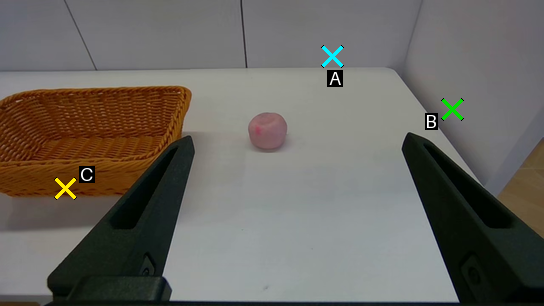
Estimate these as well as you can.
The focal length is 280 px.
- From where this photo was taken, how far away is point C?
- Maybe 35.1 centimetres.
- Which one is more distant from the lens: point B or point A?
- Point A, it's more distant.
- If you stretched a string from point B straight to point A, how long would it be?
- roughly 29.7 centimetres
